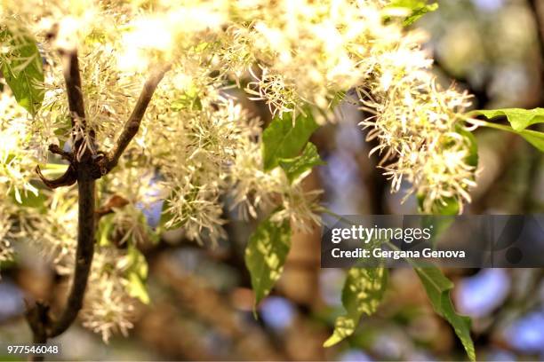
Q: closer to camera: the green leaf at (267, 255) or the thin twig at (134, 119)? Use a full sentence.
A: Of the two, the green leaf at (267, 255) and the thin twig at (134, 119), the one nearest the camera is the thin twig.
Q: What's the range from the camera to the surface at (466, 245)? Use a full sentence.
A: The surface at (466, 245) lies at roughly 84.6 cm from the camera.
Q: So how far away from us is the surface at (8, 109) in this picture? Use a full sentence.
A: The camera depth at the surface at (8, 109) is 75.0 cm.
